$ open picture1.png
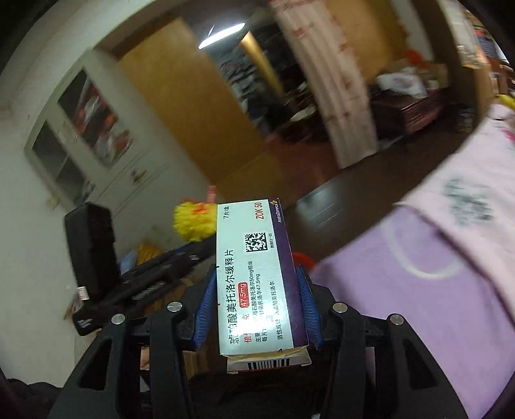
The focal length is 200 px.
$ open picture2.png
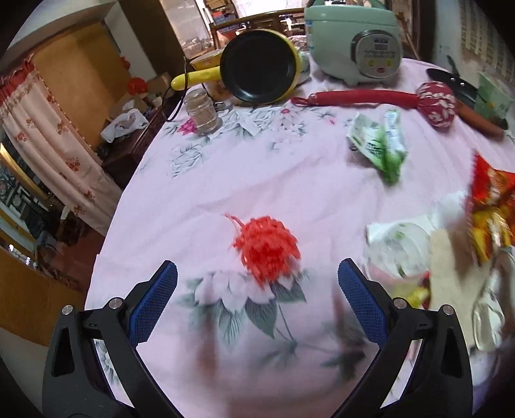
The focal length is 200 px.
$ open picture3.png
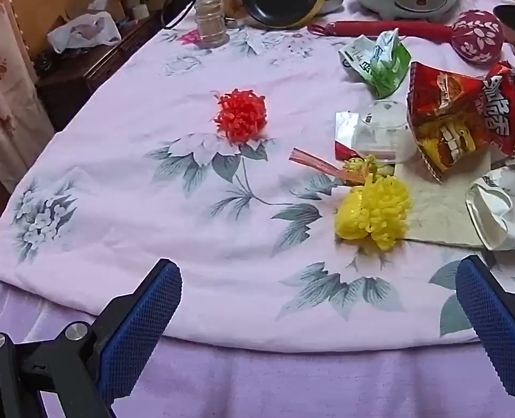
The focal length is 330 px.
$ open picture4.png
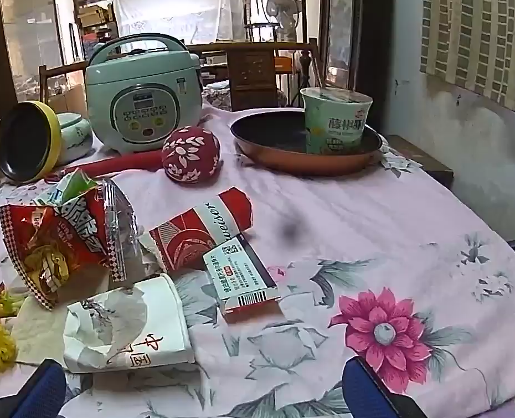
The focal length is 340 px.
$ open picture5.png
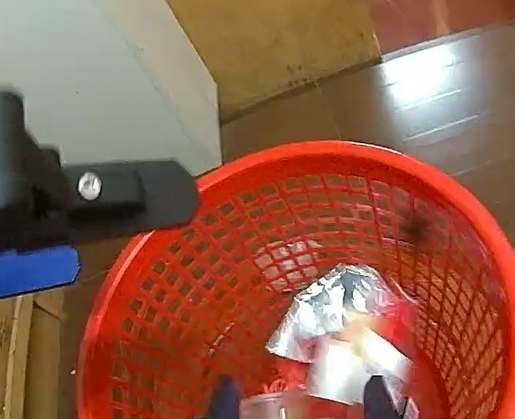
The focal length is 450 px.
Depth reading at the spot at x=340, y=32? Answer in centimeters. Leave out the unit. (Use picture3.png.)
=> 44.4
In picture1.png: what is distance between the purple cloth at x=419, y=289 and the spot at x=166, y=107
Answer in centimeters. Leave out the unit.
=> 147.2
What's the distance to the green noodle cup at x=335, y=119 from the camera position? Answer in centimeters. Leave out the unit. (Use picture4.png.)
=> 46.6
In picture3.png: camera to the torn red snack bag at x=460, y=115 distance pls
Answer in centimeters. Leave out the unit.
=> 20.0
